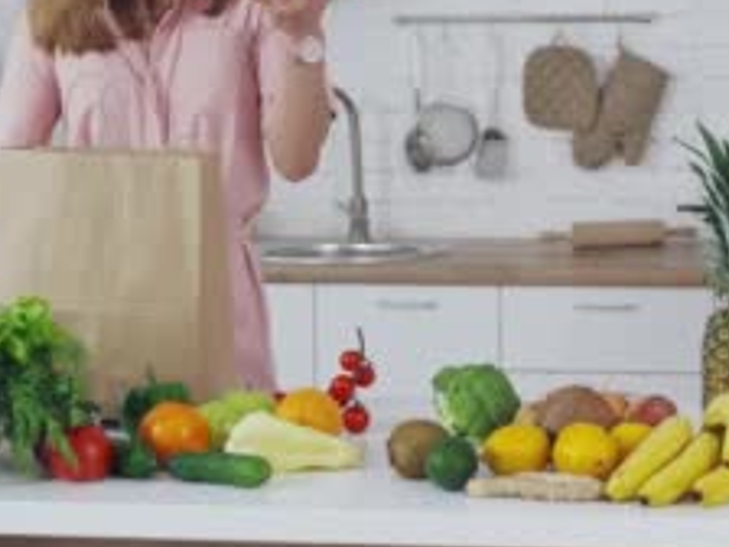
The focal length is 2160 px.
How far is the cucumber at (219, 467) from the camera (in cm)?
248.2
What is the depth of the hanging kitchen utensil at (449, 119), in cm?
544.9
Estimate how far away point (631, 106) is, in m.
5.344
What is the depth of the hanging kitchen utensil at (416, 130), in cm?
545.3
